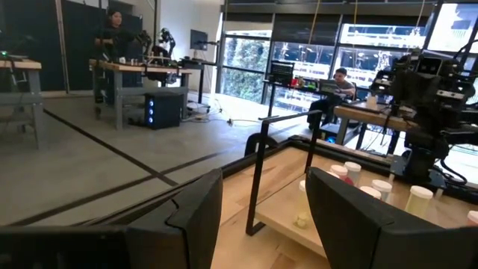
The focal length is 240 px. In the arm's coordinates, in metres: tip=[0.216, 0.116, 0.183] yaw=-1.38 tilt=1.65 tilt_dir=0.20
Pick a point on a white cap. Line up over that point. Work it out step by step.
White cap: at (419, 190)
Where the gripper would land: below the image
Offset right in the image ≈ 0.261 m
Offset up in the image ≈ 0.213 m
Image right, in the arm's axes = (cos(yaw), sin(yaw)) = (cos(-1.38), sin(-1.38)) = (0.190, -0.982)
Image up, in the arm's axes = (-sin(yaw), cos(yaw)) = (0.982, 0.190)
Move = offset right * image right + offset up * image up = 0.261 * (0.190, -0.982) + 0.213 * (0.982, 0.190) = (0.259, -0.216) m
New position = tip + move = (0.216, 0.116) + (0.259, -0.216) = (0.475, -0.100) m
Length of the move = sqrt(0.259^2 + (-0.216)^2) = 0.337 m
Lined up already (within 0.02 m)? 0.337 >= 0.02, so no
